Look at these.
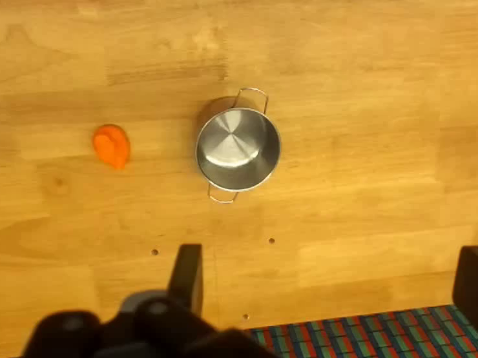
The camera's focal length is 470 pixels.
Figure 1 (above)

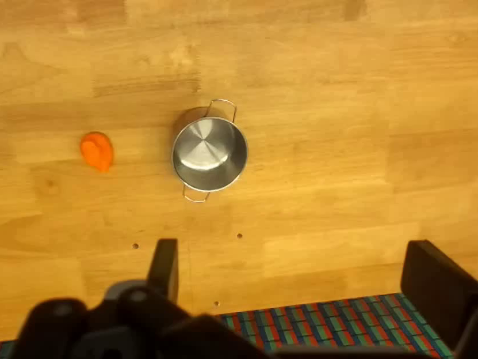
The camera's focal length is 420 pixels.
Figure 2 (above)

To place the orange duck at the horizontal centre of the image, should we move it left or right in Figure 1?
Right

